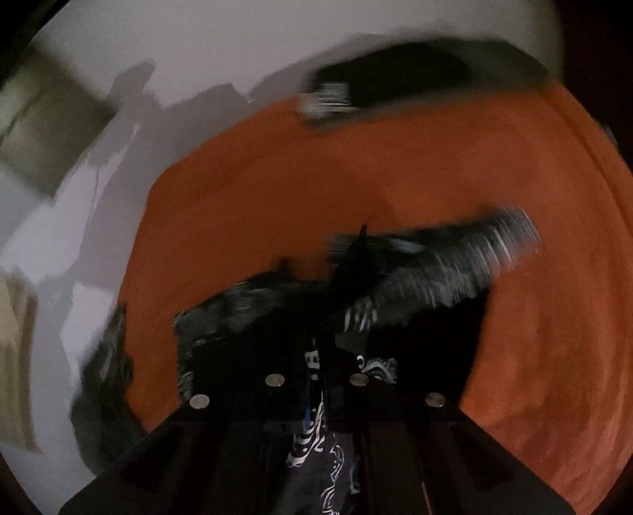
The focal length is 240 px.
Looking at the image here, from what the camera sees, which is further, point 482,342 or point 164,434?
point 482,342

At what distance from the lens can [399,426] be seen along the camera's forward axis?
0.197 ft

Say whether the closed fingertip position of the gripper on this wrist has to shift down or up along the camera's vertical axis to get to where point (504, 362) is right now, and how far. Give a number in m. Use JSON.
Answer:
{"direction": "down", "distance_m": 0.053}

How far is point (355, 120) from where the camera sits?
0.310 m

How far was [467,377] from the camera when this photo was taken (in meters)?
0.182

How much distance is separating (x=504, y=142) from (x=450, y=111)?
3.55 inches

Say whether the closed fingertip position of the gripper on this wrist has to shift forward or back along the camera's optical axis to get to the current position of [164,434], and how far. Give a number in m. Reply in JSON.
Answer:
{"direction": "back", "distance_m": 0.077}

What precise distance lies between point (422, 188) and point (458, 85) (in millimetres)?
191

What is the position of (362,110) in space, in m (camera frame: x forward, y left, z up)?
(0.304, -0.071, 0.235)

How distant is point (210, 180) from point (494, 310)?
0.515 m

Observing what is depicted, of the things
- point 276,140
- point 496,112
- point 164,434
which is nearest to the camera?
point 164,434

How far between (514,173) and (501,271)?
0.134 m

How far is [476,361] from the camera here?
184 millimetres

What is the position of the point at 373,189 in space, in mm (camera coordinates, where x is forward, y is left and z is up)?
(294, -74, 101)

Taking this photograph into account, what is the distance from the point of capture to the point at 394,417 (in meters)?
0.064

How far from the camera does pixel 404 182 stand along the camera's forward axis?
28.1 cm

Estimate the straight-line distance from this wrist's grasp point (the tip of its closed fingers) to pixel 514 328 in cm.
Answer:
19.8

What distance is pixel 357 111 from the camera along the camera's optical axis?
307mm

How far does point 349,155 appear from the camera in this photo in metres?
0.314

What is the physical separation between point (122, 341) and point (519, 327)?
704mm

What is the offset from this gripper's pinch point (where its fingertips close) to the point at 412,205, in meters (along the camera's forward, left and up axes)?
(0.141, -0.115, 0.112)

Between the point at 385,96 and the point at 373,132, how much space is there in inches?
2.59

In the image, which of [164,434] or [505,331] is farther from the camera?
[505,331]

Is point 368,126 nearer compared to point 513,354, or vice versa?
point 513,354

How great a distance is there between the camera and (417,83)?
26.1cm

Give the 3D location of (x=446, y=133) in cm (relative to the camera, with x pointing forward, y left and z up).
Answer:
(26.5, -18.2, 18.7)

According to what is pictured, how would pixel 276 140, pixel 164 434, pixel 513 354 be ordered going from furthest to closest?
1. pixel 276 140
2. pixel 513 354
3. pixel 164 434
